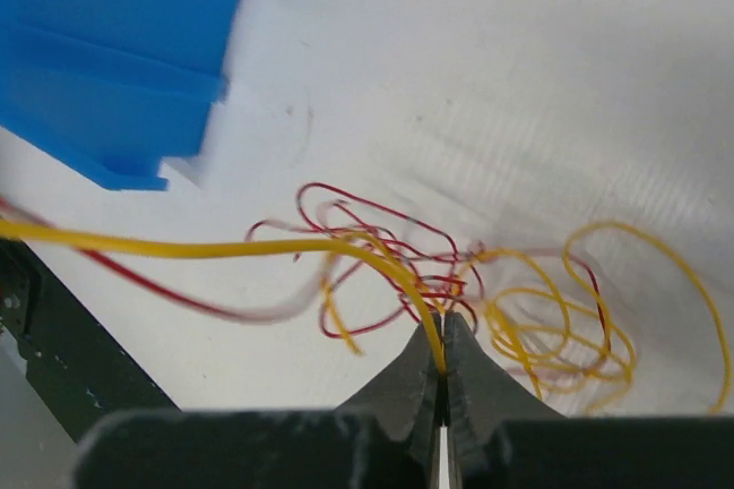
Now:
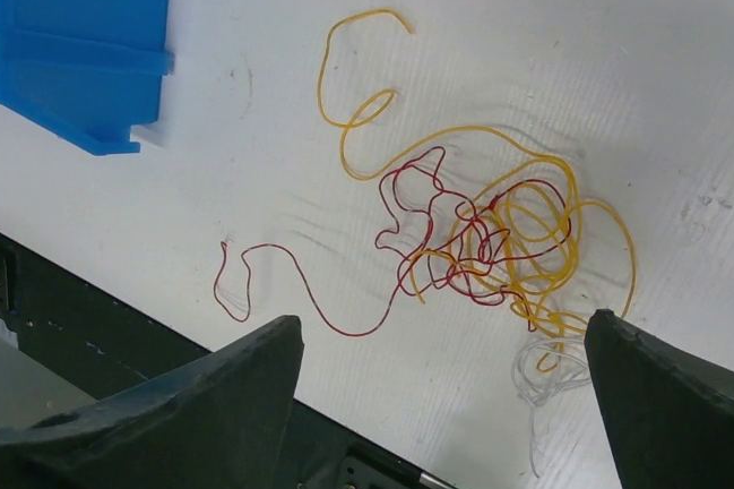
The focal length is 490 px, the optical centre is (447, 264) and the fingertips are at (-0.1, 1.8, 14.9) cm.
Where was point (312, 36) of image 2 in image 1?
[398, 77]
